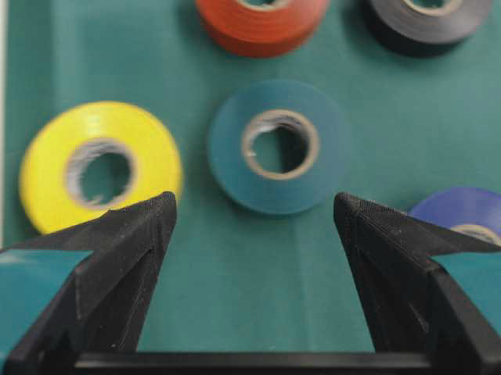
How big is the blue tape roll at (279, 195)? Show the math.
Real span ~ 7.0 cm
Edge pixels: (208, 146), (349, 146)
Span in the image = 349 - 208 = 141 px
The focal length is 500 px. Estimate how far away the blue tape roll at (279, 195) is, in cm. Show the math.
Distance = focal length * real span / span in the image = 500 * 7.0 / 141 = 24.8 cm
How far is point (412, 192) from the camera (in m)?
0.26
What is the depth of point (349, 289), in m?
0.25
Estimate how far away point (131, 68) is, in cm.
27.2
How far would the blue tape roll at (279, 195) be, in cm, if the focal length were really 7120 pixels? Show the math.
Distance = focal length * real span / span in the image = 7120 * 7.0 / 141 = 353.5 cm
